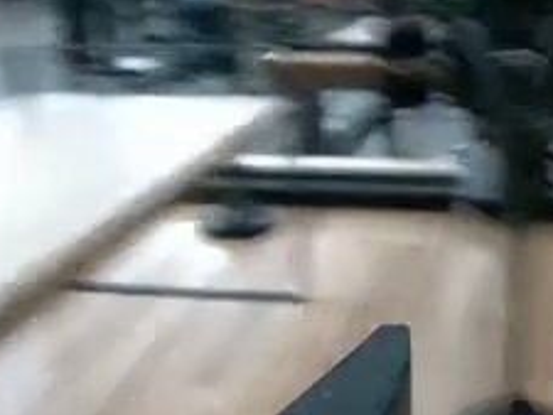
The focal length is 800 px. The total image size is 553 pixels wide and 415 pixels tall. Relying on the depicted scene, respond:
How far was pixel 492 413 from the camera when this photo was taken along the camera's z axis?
414mm

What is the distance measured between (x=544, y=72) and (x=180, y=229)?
0.38 metres

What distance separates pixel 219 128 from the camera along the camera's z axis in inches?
18.24

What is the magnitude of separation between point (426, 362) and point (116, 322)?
0.22 meters

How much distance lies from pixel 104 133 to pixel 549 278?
331mm

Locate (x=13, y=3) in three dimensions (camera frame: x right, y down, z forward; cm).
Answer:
(-124.3, -98.5, 417.4)

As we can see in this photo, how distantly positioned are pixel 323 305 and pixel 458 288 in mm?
100

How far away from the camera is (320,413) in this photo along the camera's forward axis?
0.259 feet

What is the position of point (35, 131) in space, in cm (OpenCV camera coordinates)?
(-13.5, -4.3, 49.2)

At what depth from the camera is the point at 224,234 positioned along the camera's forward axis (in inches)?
28.51

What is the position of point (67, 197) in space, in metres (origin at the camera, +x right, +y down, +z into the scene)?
(-0.086, -0.004, 0.357)

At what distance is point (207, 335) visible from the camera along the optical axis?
0.54 m

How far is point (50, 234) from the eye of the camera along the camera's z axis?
314 mm

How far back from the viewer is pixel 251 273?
63.9 centimetres

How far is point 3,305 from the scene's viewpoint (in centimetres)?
26.6

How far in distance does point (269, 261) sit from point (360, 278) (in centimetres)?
8.5

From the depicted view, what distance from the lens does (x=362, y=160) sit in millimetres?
840

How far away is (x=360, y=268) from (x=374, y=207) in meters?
0.15
